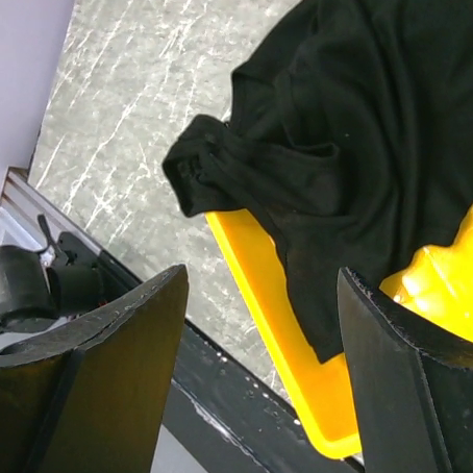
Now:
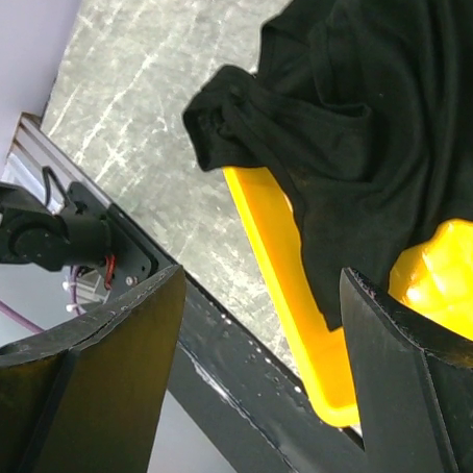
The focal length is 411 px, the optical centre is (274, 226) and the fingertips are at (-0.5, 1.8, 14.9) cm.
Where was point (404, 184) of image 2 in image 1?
[378, 215]
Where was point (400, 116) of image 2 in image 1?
[367, 153]
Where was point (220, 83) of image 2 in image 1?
[195, 132]
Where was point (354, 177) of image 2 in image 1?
[330, 212]
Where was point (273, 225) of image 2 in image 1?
[257, 263]
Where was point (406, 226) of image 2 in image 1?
[384, 255]
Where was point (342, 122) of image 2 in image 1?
[313, 162]
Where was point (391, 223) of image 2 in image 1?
[369, 253]
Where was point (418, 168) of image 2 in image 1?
[389, 199]
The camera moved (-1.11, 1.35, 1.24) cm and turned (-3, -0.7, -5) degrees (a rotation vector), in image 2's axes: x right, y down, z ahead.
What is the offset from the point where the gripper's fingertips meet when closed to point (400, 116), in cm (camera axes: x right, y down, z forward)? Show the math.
In image 1: (367, 153)
Lens distortion: small
With the camera's turn undone = (367, 153) rotated by (3, 0.7, 5) degrees = (380, 139)
Shift in y = 139 - 116 = 23 px
Pixels from centre = 139 - 226 = -87 px
Depth = (focal length * move down - pixels from centre * move ahead) / shift = (411 * 1.35 - (-87) * 1.24) / 23 = (554.85 - (-107.88)) / 23 = 662.73 / 23 = 28.8 cm
Right of the camera = (x - centre x) * depth / focal length = (400 - 274) * 28.8 / 411 = 8.8 cm
Down from the camera = (y - centre y) * depth / focal length = (116 - 226) * 28.8 / 411 = -7.7 cm
From the fingertips = (right, down, depth) - fingertips = (8.8, -7.7, 28.8) - (-0.5, 1.8, 14.9) = (9.3, -9.5, 13.9) cm
If I closed now, would that point be between the fingertips? no
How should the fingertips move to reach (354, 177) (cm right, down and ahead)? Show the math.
In image 1: (330, 212)
Lens distortion: small
With the camera's turn undone = (330, 212) rotated by (3, 0.7, 5) degrees = (337, 196)
Shift in y = 196 - 177 = 19 px
Pixels from centre = 196 - 226 = -30 px
Depth = (focal length * move down - pixels from centre * move ahead) / shift = (411 * 1.35 - (-30) * 1.24) / 19 = (554.85 - (-37.2)) / 19 = 592.05 / 19 = 31.2 cm
Right of the camera = (x - centre x) * depth / focal length = (354 - 274) * 31.2 / 411 = 6.1 cm
Down from the camera = (y - centre y) * depth / focal length = (177 - 226) * 31.2 / 411 = -3.7 cm
From the fingertips = (right, down, depth) - fingertips = (6.1, -3.7, 31.2) - (-0.5, 1.8, 14.9) = (6.6, -5.5, 16.3) cm
If I closed now, would that point be between the fingertips? no
